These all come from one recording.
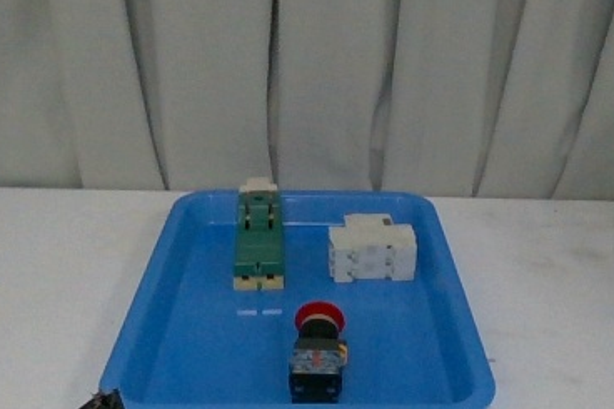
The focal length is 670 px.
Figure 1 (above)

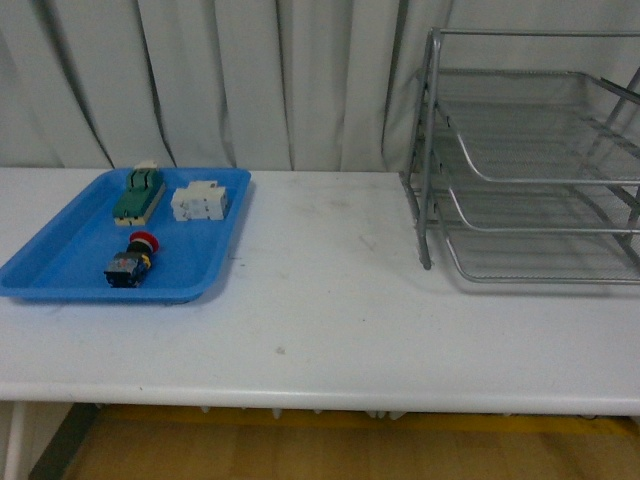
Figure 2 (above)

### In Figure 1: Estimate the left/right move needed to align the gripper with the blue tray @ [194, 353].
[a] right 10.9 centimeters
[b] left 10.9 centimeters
[b]

